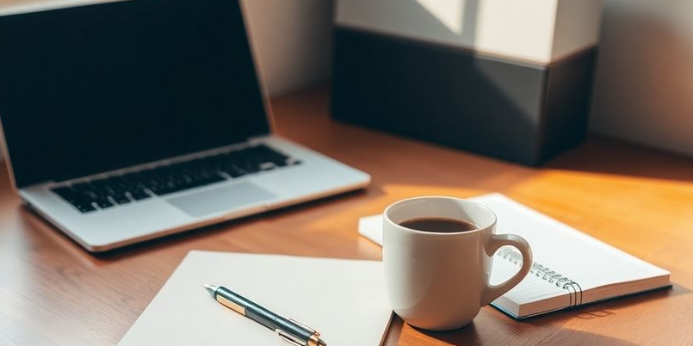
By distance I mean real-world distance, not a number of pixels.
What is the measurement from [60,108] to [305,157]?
0.31m

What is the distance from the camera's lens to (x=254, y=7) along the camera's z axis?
1425 mm

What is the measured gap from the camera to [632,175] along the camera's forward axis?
1.18 metres

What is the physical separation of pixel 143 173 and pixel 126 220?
13 cm

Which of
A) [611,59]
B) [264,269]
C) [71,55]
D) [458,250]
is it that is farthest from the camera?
[611,59]

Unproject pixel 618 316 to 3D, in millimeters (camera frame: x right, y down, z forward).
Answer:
(245, 129, 806)

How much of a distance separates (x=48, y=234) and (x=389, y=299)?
39cm

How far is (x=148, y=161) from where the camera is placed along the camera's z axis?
3.60ft

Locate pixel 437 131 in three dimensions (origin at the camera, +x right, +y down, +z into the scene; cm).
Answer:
(13, -6, 126)

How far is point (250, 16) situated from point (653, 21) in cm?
61

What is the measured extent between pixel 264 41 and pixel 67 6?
1.49 feet

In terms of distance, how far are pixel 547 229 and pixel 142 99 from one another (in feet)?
1.70

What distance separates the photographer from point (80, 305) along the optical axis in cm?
80

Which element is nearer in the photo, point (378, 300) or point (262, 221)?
point (378, 300)

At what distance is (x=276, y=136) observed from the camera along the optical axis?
121cm

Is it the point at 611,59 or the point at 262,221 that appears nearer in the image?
the point at 262,221

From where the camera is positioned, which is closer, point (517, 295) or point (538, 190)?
point (517, 295)

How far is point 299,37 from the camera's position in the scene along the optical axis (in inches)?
59.6

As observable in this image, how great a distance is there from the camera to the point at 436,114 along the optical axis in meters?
1.26

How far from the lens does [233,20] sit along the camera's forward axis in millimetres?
1190

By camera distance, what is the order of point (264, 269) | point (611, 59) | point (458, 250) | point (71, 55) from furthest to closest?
1. point (611, 59)
2. point (71, 55)
3. point (264, 269)
4. point (458, 250)

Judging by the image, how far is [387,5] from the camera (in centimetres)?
128

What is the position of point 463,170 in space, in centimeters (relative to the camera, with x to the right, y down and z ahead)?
(15, 0, 117)
